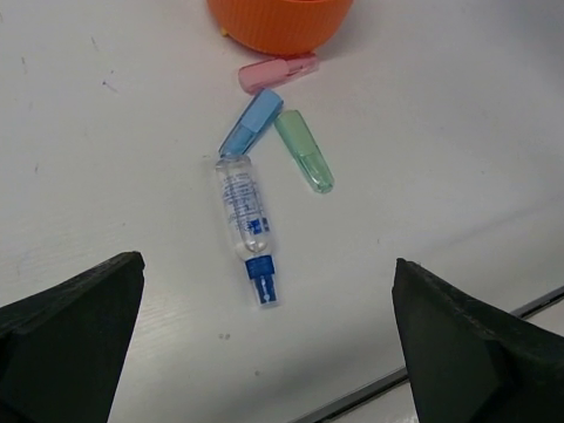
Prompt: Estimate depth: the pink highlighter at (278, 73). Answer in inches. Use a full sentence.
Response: From where the picture was taken, the pink highlighter at (278, 73) is about 17.7in away.

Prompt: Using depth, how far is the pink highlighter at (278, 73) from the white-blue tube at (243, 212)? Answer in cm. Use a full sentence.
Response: The real-world distance between the pink highlighter at (278, 73) and the white-blue tube at (243, 212) is approximately 15.4cm.

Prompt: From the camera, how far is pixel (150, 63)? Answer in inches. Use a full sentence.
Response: Relative to the camera, pixel (150, 63) sits at a depth of 17.2in.

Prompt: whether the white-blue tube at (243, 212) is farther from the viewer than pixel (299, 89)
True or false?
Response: False.

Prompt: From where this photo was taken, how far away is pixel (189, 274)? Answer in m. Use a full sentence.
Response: From the viewpoint of this photo, pixel (189, 274) is 0.387m away.

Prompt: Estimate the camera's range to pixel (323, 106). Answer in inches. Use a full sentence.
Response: The camera sees pixel (323, 106) at a depth of 18.2in.

